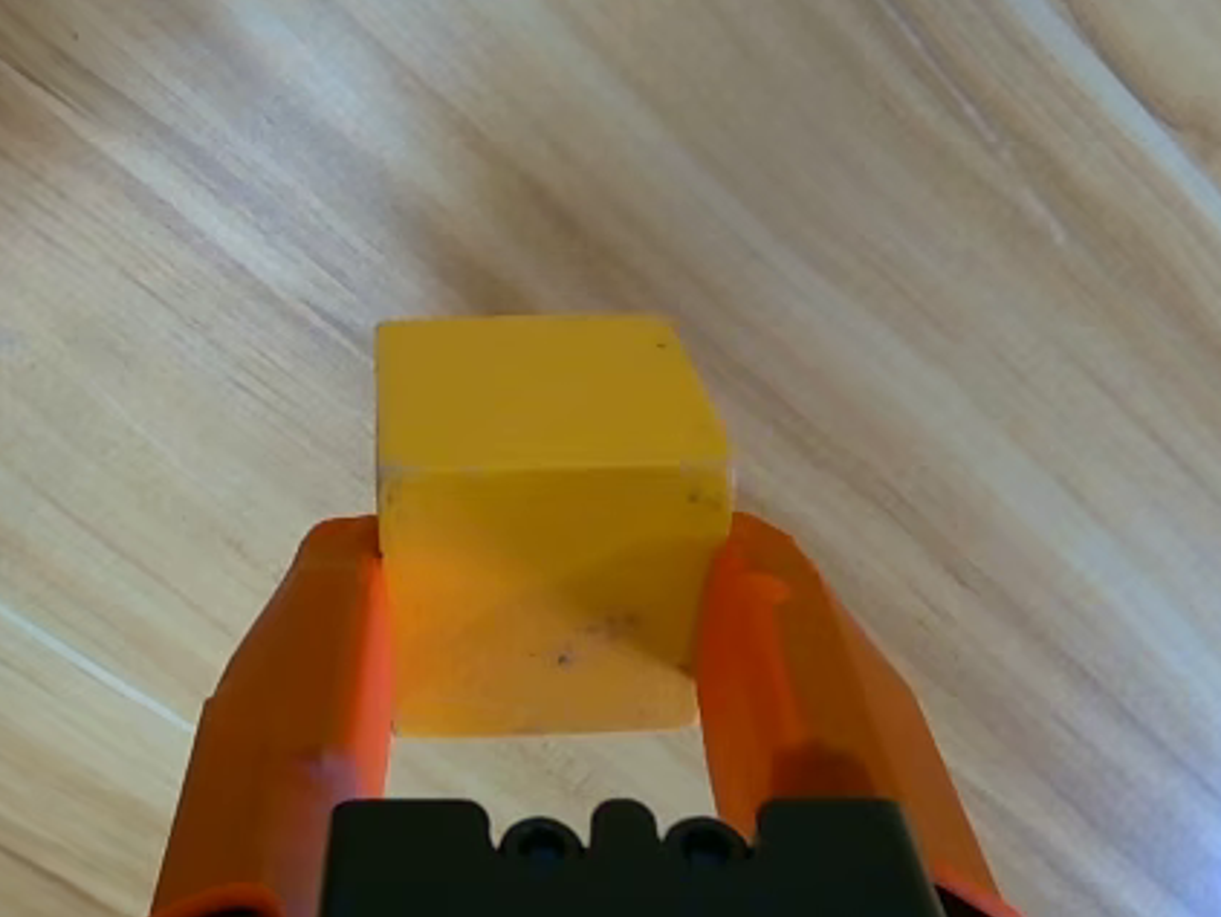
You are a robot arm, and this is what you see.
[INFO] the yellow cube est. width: 4 cm
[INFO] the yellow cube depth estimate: 13 cm
